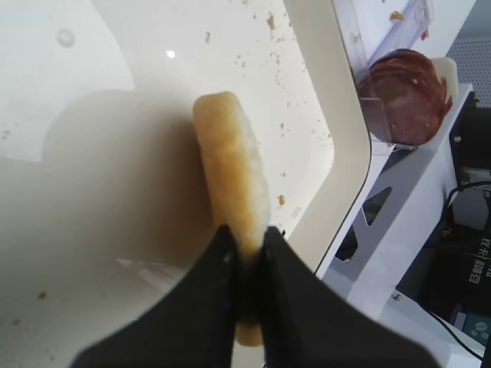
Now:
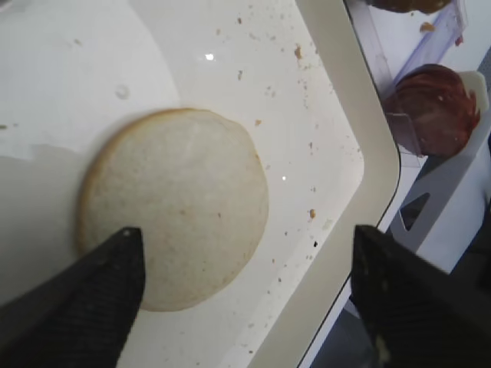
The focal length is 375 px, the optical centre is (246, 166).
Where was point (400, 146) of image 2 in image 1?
[371, 133]
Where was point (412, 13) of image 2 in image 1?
[384, 0]
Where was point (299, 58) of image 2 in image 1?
[272, 29]
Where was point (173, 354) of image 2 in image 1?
hidden
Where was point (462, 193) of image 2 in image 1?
[423, 188]
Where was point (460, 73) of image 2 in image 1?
[432, 59]
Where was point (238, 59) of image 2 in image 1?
[206, 19]
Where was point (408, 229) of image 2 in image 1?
[369, 224]
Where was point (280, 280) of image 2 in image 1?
hidden
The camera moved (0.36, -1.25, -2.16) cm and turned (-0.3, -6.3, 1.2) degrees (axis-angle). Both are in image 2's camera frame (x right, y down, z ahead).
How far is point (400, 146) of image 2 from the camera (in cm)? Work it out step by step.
In image 1: (371, 133)
Lens distortion: small
With the camera's turn undone = (371, 133) rotated by (0.3, 6.3, -1.2) degrees = (418, 126)
Shift in y = 126 - 146 = -20 px
Pixels from centre = 126 - 166 = -40 px
Depth = (focal length * move down - pixels from centre * move ahead) / shift = (375 * (-1.25) - (-40) * (-2.16)) / (-20) = (-468.75 - 86.4) / (-20) = -555.15 / (-20) = 27.8 cm
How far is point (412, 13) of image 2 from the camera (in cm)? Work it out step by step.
In image 1: (384, 0)
Lens distortion: small
With the camera's turn undone = (384, 0) rotated by (0.3, 6.3, -1.2) degrees = (430, -14)
Shift in y = -14 - 13 = -27 px
Pixels from centre = -14 - 166 = -180 px
Depth = (focal length * move down - pixels from centre * move ahead) / shift = (375 * (-1.25) - (-180) * (-2.16)) / (-27) = (-468.75 - 388.8) / (-27) = -857.55 / (-27) = 31.8 cm
